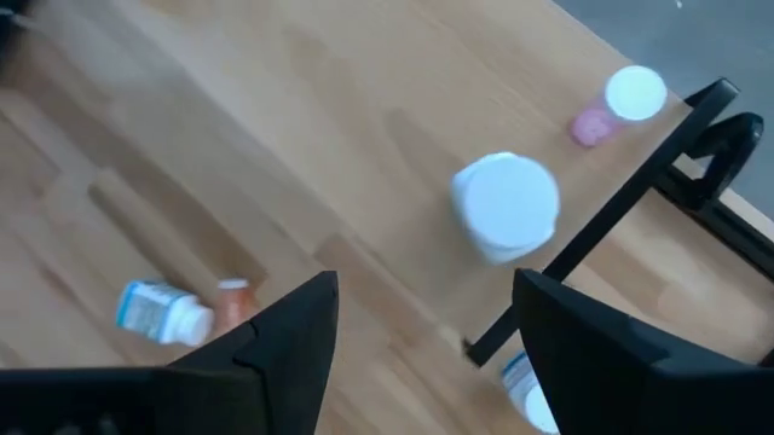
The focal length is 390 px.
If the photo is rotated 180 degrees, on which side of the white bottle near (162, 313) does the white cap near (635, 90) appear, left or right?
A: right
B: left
B
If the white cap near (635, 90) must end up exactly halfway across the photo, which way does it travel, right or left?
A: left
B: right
A
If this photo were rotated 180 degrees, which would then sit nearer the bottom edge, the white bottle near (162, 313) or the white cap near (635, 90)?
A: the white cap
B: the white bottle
A
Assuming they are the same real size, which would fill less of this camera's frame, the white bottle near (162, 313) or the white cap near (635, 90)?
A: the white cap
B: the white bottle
B
